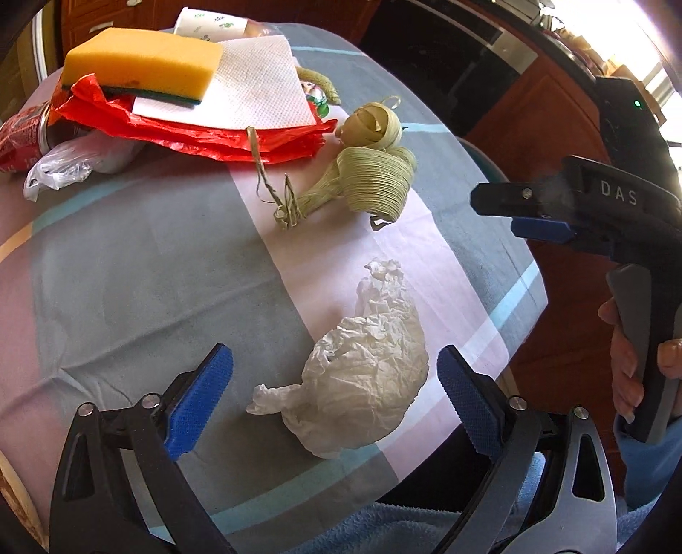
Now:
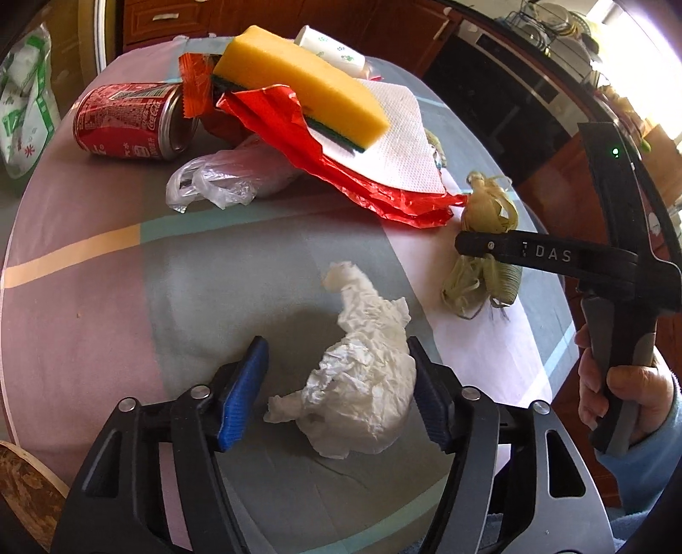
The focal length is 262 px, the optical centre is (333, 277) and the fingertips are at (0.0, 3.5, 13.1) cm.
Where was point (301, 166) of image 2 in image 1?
[117, 134]
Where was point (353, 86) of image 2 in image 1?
[187, 47]
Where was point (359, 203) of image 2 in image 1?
[187, 151]
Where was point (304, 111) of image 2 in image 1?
[132, 86]
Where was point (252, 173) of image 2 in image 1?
[86, 152]
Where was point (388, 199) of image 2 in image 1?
[228, 141]
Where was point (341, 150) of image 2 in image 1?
[173, 108]
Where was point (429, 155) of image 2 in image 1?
[298, 91]
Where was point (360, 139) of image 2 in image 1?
[192, 92]
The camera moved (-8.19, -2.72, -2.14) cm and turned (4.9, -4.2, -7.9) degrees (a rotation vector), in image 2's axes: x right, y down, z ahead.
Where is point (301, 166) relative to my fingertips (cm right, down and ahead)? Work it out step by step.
Match in image 1: (117, 134)
Lens distortion: too large to triangulate
Depth ≈ 12.6 cm
Right of the camera ≈ -1.6 cm
Down from the camera ≈ -5.7 cm
From the fingertips = (right, down, depth) - fingertips = (-1.6, -5.7, 12.6) - (0.0, 3.5, 13.1) = (-1.6, -9.2, -0.5) cm
Between the fingers? no
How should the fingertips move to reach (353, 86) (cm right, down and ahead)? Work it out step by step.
Match in image 1: (187, 47)
Lens distortion: too large to triangulate
Depth ≈ 14.3 cm
Right of the camera ≈ 1.3 cm
Down from the camera ≈ -12.9 cm
From the fingertips = (right, down, depth) - fingertips = (1.3, -12.9, 14.3) - (0.0, 3.5, 13.1) = (1.3, -16.4, 1.2) cm
Between the fingers? no
